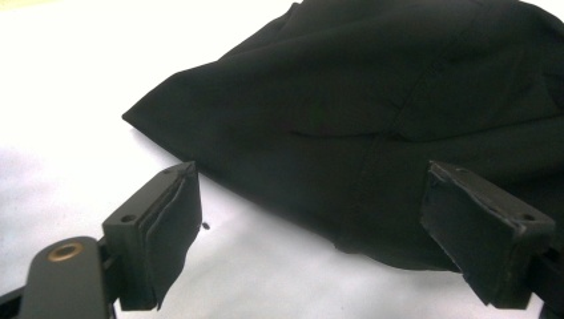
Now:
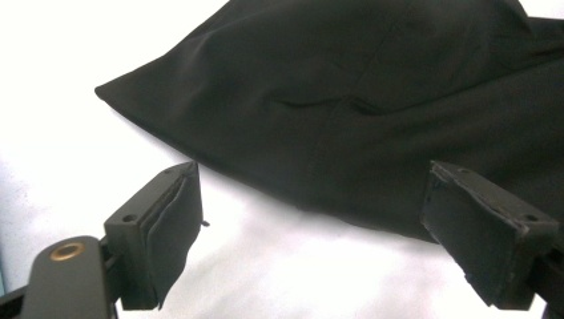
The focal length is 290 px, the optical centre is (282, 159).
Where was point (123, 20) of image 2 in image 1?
[127, 48]
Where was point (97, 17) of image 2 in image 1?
[101, 43]
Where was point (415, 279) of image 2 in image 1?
out of view
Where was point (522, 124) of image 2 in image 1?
[545, 186]
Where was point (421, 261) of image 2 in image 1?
out of view
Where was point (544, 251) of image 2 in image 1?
on the gripper
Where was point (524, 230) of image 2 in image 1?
on the gripper
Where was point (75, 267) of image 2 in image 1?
on the gripper
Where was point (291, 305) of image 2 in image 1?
out of view
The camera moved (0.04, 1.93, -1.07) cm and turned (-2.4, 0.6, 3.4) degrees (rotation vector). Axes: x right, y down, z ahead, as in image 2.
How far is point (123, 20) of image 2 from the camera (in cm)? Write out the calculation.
In image 1: (127, 48)
Lens distortion: small
Without the rotation = (127, 48) rotated by (2.4, -0.6, -3.4) degrees = (114, 43)
Disparity in y = 43 - 20 = 23 px
Pixels from centre = 43 - 159 = -116 px
Depth = (focal length · move down - pixels from centre · move ahead) / disparity = (290 · 1.93 - (-116) · (-1.07)) / 23 = (559.7 - 124.12) / 23 = 435.58 / 23 = 18.9 cm
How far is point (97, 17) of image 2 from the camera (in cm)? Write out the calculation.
In image 1: (101, 43)
Lens distortion: small
Without the rotation = (101, 43) rotated by (2.4, -0.6, -3.4) degrees = (86, 39)
Disparity in y = 39 - 17 = 22 px
Pixels from centre = 39 - 159 = -120 px
Depth = (focal length · move down - pixels from centre · move ahead) / disparity = (290 · 1.93 - (-120) · (-1.07)) / 22 = (559.7 - 128.4) / 22 = 431.3 / 22 = 19.6 cm
